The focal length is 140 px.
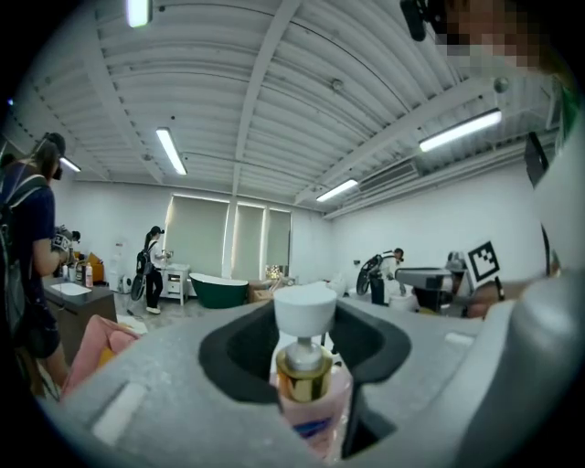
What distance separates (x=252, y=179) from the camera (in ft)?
10.87

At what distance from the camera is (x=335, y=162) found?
2.66 meters

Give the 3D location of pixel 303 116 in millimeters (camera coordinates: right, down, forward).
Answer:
(74, -1613, 1625)

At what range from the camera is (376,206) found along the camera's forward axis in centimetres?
359.2

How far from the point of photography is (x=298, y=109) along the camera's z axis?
150.6 centimetres

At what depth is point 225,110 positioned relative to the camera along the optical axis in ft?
4.67

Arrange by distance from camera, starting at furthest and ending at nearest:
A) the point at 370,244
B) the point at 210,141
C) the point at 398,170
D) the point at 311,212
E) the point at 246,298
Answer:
the point at 311,212
the point at 370,244
the point at 246,298
the point at 398,170
the point at 210,141

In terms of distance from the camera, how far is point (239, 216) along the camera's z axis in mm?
3800

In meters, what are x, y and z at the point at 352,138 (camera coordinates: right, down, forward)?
(0.895, -1.539, 1.972)

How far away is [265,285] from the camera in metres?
2.94

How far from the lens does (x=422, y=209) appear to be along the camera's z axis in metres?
2.44

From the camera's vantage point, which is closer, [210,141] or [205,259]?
[210,141]

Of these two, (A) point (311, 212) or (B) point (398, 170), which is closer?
(B) point (398, 170)

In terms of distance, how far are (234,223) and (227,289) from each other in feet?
5.85

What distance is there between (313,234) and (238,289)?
9.694 ft

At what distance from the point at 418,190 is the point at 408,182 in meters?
0.40

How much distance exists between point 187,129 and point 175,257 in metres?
2.96
